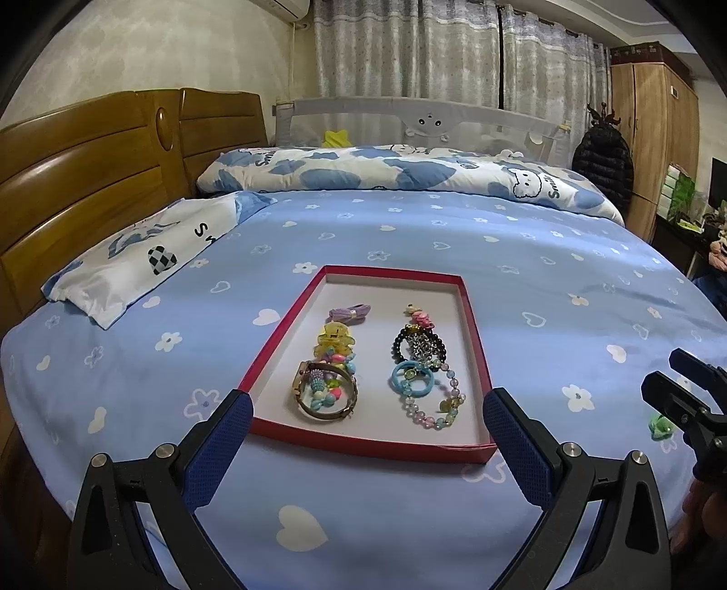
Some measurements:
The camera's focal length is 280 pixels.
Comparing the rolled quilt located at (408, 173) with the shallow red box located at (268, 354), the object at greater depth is the rolled quilt.
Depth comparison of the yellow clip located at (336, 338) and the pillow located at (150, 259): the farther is the pillow.
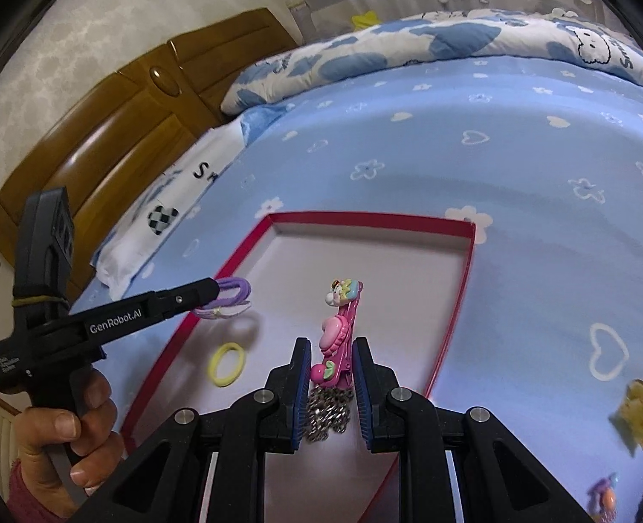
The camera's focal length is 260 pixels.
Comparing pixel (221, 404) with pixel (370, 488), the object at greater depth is pixel (221, 404).
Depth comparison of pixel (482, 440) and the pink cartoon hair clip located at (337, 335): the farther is the pink cartoon hair clip located at (337, 335).
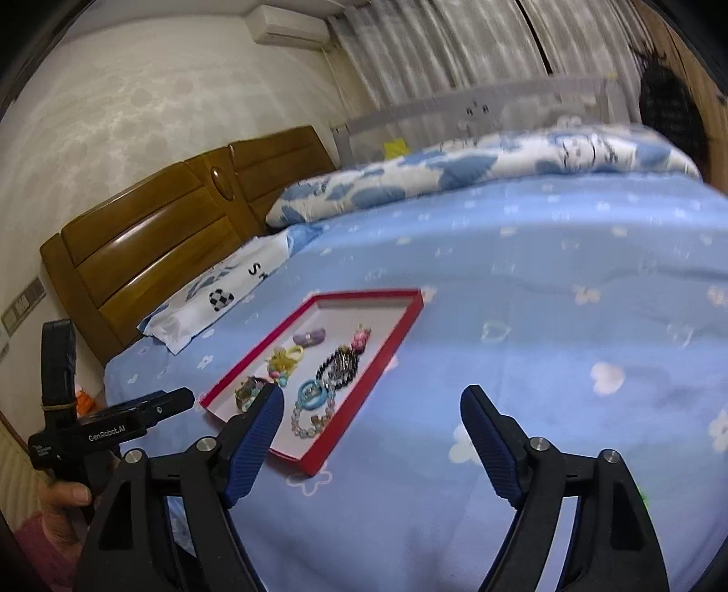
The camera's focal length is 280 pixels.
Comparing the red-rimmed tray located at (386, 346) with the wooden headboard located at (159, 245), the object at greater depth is the wooden headboard.
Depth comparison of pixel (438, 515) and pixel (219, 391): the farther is pixel (219, 391).
